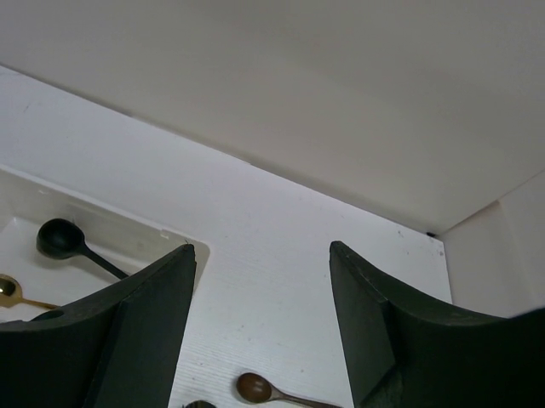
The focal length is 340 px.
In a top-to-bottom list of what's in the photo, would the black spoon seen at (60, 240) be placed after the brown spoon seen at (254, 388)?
no
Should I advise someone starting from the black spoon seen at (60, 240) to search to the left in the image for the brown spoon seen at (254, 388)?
no
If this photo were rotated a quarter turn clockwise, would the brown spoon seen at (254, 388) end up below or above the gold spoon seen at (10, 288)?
below
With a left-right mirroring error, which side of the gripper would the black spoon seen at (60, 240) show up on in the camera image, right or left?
right
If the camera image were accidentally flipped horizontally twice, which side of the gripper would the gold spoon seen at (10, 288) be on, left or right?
left
